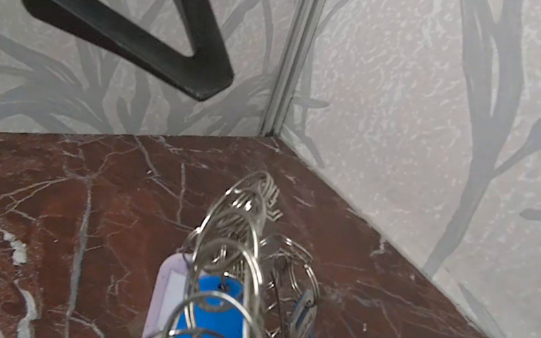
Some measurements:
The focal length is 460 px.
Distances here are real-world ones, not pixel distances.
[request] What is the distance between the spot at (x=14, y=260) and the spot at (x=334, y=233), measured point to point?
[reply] My estimate is 39.1cm.
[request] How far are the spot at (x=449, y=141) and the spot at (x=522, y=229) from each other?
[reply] I'd say 13.7cm.
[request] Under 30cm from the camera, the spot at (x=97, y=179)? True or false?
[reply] false
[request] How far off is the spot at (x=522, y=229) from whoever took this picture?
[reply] Maybe 57.4cm.
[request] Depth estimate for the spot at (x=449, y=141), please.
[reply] It's 64.5cm away.
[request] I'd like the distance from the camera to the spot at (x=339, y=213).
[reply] Maybe 68.7cm.
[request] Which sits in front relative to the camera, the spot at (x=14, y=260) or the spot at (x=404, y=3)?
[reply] It looks like the spot at (x=14, y=260) is nearer.
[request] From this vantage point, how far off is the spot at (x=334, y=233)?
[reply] That's 63.7cm.
